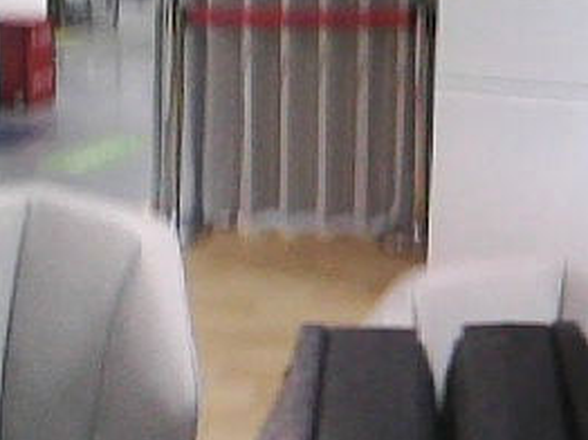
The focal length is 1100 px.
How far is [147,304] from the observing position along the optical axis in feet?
4.027

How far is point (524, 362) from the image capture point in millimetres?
111

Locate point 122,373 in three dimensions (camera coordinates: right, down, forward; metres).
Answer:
(-0.178, 0.160, 1.222)

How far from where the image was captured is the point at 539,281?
1.097 m

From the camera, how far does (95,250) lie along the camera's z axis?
50.33 inches

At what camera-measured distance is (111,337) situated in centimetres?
124.0

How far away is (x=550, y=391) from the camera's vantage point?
0.105m

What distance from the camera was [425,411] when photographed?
104 millimetres

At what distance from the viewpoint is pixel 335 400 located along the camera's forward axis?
0.105 metres

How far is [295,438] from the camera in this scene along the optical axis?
0.325 feet

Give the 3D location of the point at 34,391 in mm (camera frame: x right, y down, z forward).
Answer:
(-282, 186, 1293)

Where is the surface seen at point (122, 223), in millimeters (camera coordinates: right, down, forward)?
(-194, 2, 1302)
